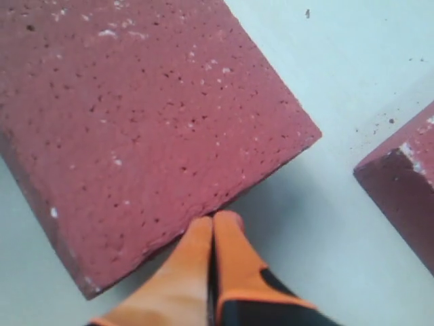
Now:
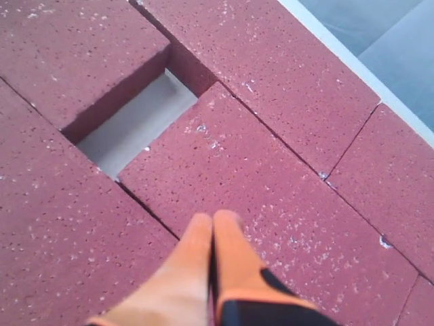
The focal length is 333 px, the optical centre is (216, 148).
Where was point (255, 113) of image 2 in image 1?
out of view
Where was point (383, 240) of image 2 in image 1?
out of view
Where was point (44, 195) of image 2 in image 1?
out of view
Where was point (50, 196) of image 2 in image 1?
out of view
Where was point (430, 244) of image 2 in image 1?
out of view
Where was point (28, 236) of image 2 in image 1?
out of view
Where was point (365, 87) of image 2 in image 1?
out of view
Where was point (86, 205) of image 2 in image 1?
out of view
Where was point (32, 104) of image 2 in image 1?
out of view
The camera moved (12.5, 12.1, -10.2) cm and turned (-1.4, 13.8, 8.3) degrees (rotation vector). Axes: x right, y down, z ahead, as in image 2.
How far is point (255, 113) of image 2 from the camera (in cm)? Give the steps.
In image 1: out of view, so can't triangulate
Depth ≈ 28.8 cm
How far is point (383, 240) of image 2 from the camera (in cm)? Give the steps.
In image 1: out of view, so can't triangulate
Depth ≈ 28.6 cm
